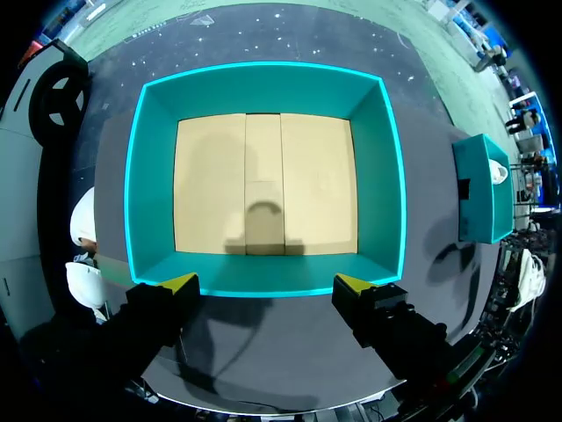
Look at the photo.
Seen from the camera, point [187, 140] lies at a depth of 0.320 m.
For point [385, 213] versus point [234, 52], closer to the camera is point [385, 213].
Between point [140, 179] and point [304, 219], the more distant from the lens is point [304, 219].
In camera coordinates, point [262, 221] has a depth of 0.328 m.
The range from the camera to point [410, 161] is 0.340 m.
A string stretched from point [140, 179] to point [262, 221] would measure 0.217 m.
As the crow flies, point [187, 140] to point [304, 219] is 0.272 m.
